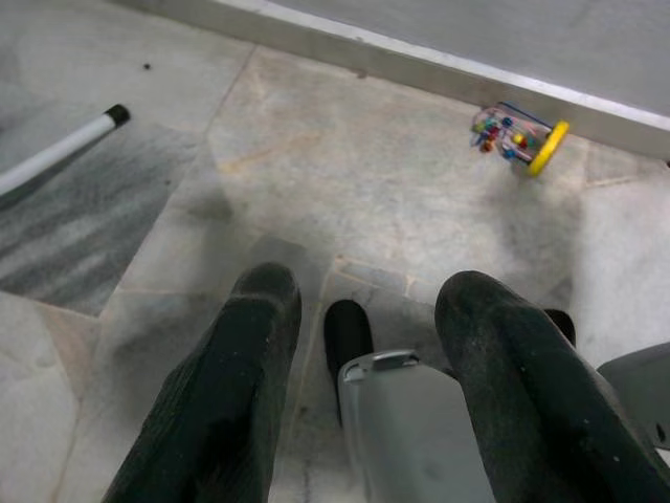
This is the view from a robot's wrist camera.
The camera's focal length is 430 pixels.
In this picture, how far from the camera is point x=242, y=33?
About 65.7 centimeters.
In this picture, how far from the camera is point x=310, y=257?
About 64.6 centimeters.
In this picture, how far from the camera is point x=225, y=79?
About 67.2 centimeters.
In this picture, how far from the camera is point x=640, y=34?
About 43.8 centimeters.
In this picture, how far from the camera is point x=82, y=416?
About 63.1 centimeters.
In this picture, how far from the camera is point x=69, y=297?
About 64.7 centimeters.
